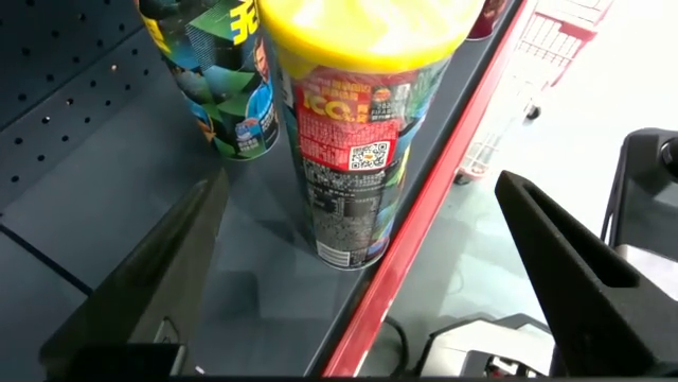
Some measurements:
is the spot at x=104, y=115 more distant from the lens than the spot at x=462, y=261 Answer: No.
Can you tell if the spot at x=158, y=18 is more than 90 mm away from the camera? Answer: Yes.
Range to the spot at x=487, y=139? No need to be exact. Answer: About 1439 mm.
Which is more close to camera, the spot at x=150, y=109 or the spot at x=525, y=109? Answer: The spot at x=150, y=109.
Length of the straight line joining the spot at x=104, y=115 and the spot at x=487, y=139? No need to be exact. Answer: About 1406 mm.
Is the spot at x=163, y=350 at less than 40 mm from the camera? Answer: No.
Roughly how far is the spot at x=462, y=261 from the spot at x=150, y=109 in the actual scene? No need to be exact. Answer: About 1192 mm.
How distant is the spot at x=525, y=109 from the spot at x=163, y=350? No need to be exact. Answer: About 1704 mm.
